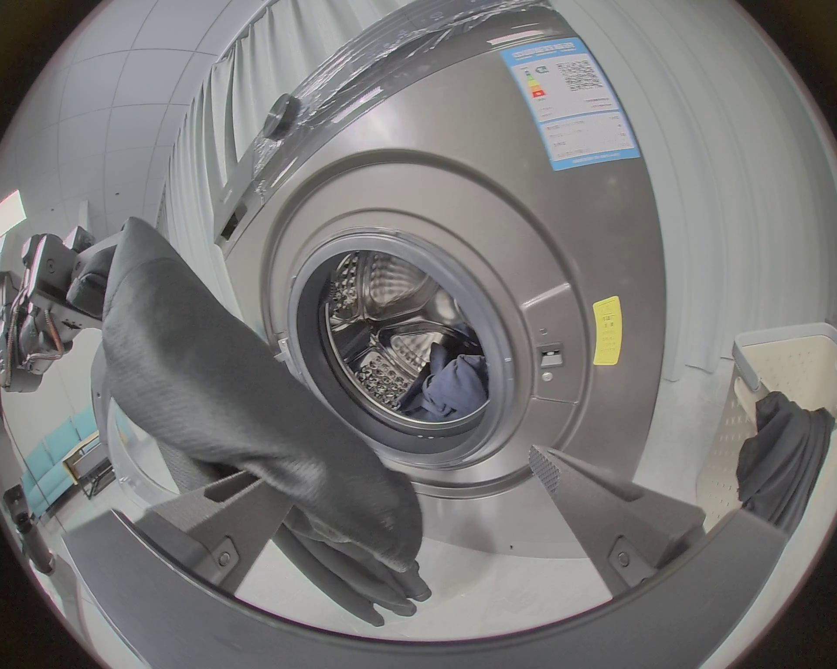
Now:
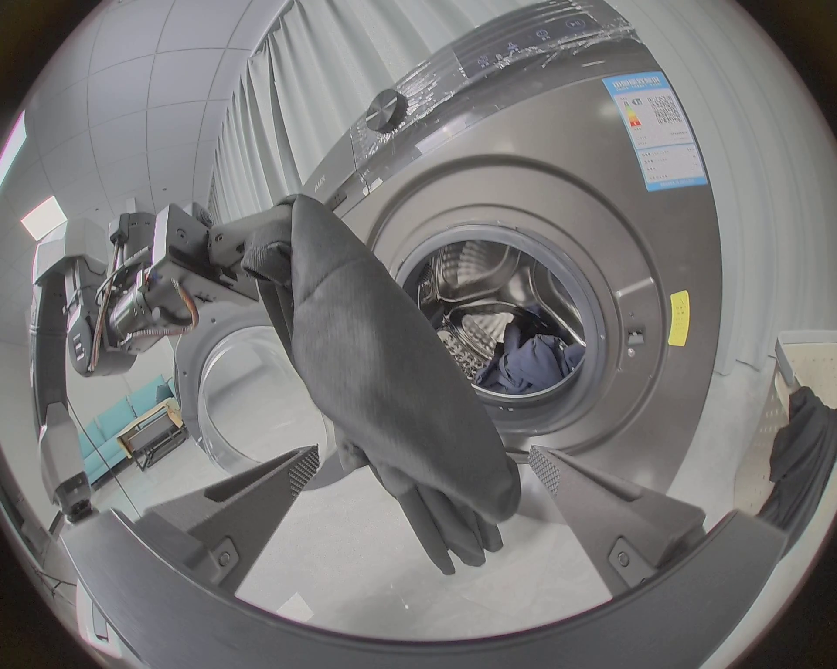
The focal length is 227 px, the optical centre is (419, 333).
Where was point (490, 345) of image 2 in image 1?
[421, 366]
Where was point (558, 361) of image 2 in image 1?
[484, 383]
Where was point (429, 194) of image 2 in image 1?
[316, 203]
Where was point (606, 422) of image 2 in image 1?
[529, 455]
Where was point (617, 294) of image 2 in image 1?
[524, 306]
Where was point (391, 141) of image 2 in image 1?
[281, 147]
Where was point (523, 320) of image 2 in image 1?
[452, 340]
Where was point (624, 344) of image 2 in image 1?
[538, 367]
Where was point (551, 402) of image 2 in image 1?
[470, 431]
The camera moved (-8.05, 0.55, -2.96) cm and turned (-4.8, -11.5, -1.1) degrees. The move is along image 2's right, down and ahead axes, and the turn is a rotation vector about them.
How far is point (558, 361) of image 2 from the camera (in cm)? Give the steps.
Same point in image 1: (484, 383)
Lens distortion: too large to triangulate
Depth ≈ 41.1 cm
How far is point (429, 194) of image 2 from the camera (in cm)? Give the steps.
Same point in image 1: (316, 203)
Lens distortion: too large to triangulate
Depth ≈ 25.8 cm
